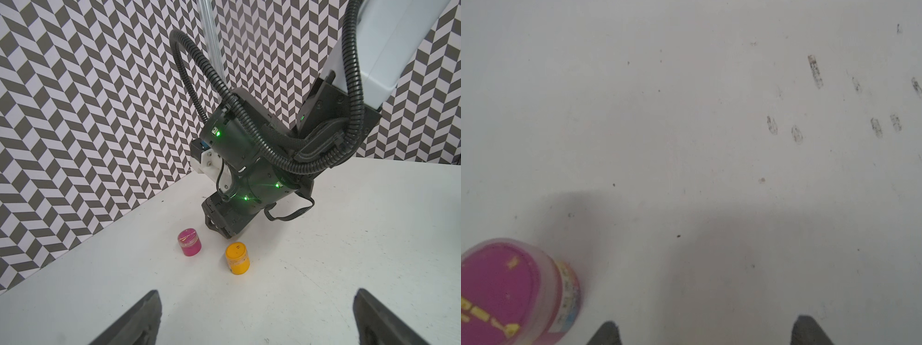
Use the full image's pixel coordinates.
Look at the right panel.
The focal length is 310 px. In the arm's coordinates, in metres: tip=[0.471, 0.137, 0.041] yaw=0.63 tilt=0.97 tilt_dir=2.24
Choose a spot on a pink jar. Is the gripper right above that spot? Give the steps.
Pink jar: pixel (495, 300)
Spot straight below the gripper: (695, 337)
Error right in the picture ≈ -0.060 m
Error up in the picture ≈ 0.008 m
Picture right, in the arm's axes = (cos(yaw), sin(yaw)) = (cos(0.63), sin(0.63)) = (0.808, 0.589)
Picture up, in the arm's axes = (-sin(yaw), cos(yaw)) = (-0.589, 0.808)
Move = error right × picture right + error up × picture up = -0.060 × (0.808, 0.589) + 0.008 × (-0.589, 0.808) = (-0.053, -0.029) m
New position = tip + move = (0.471, 0.137) + (-0.053, -0.029) = (0.418, 0.108) m
Length of the move = √((-0.053)² + (-0.029)²) = 0.060 m
Lined up (within 0.02 m)? 0.060 ≥ 0.02, so no
